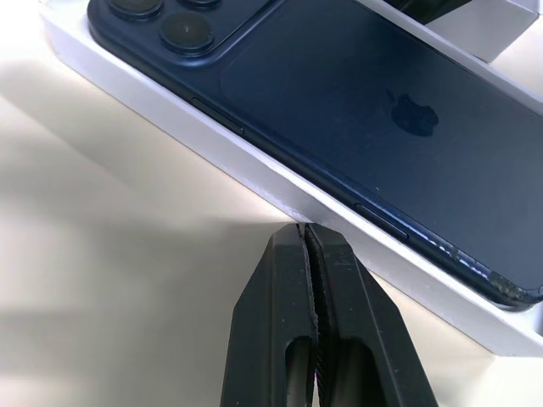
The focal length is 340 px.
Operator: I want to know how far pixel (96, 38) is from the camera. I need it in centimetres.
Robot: Its depth is about 9.7 cm.
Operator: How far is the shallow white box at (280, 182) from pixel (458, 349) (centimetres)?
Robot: approx 7.8 cm
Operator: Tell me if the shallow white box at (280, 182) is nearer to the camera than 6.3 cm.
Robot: no
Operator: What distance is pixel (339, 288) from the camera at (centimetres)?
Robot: The depth is 6.4 cm.
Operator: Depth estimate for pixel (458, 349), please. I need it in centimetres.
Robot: Pixel (458, 349) sits about 10.5 cm away.
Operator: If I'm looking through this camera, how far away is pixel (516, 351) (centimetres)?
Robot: Somewhere near 9.7 cm.
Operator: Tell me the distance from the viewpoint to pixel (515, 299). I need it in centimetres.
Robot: The depth is 8.4 cm.
